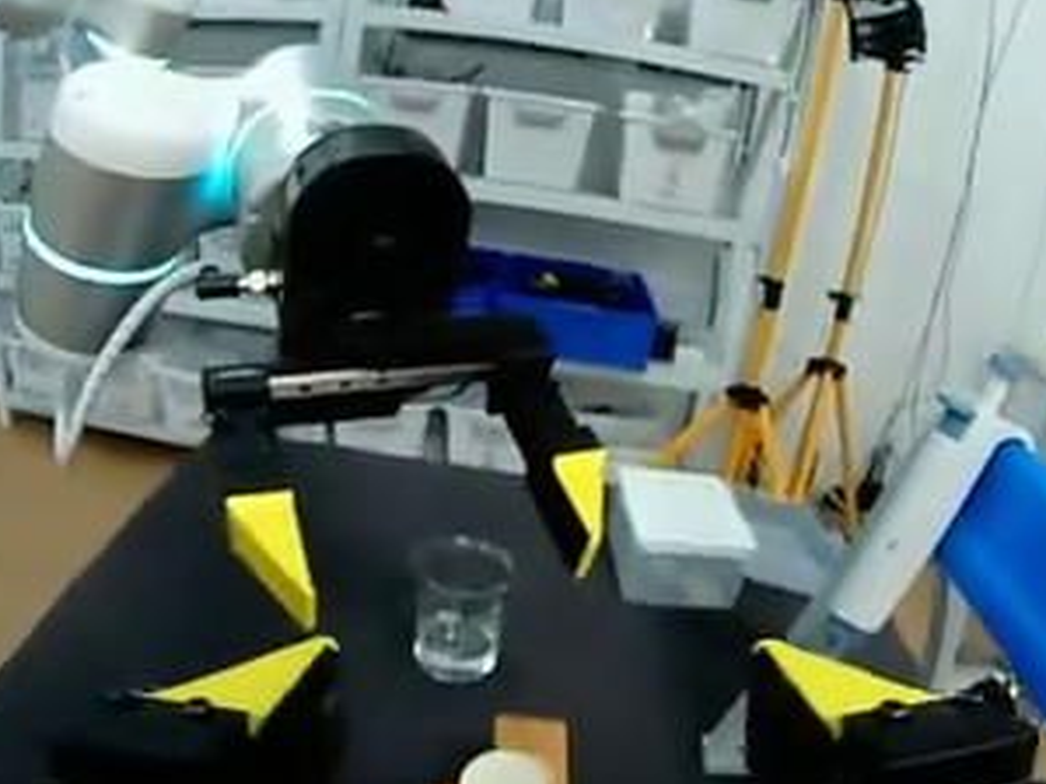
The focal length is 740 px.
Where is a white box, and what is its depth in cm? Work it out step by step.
Pixel: (540, 131)
Opposite edges: (489, 133), (586, 147)
Size in the image = √((586 - 489)² + (147 - 133)²) = 98 px
Physical size ≈ 24.6 cm
Depth = focal length × physical size / size in the image = 740 × 24.6 / 98 = 185.8 cm
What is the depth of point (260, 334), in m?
2.272
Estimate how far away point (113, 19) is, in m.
0.543
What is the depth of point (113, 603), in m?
0.467
